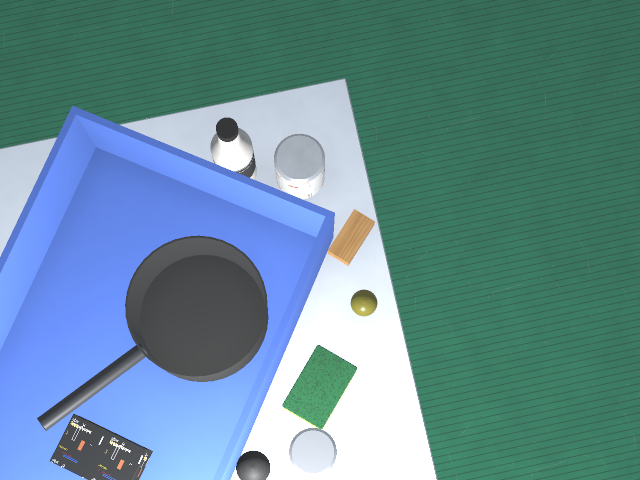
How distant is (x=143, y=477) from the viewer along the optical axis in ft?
6.08

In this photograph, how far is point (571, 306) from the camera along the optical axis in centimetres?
272.0

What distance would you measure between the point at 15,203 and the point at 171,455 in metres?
0.45

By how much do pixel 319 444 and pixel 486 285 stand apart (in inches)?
41.79

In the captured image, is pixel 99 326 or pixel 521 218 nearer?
pixel 99 326

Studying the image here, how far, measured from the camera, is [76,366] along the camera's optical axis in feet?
6.18

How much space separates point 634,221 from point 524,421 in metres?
0.50

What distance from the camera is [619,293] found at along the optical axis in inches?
107.31

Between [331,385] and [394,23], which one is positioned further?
[394,23]

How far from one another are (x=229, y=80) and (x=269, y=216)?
0.96 metres

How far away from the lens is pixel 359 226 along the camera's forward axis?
1.91 metres

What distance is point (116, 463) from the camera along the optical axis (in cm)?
179.5

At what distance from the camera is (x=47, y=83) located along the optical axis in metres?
2.82

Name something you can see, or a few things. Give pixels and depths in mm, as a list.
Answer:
- ball (253, 466): 1811 mm
- bottle (233, 148): 1769 mm

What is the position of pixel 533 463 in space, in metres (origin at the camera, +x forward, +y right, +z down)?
(2.652, 0.445, 0.465)

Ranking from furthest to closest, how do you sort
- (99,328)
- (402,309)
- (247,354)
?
1. (402,309)
2. (99,328)
3. (247,354)

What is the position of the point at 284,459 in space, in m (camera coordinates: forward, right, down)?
(1.862, -0.052, 0.321)

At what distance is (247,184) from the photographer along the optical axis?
1770 mm
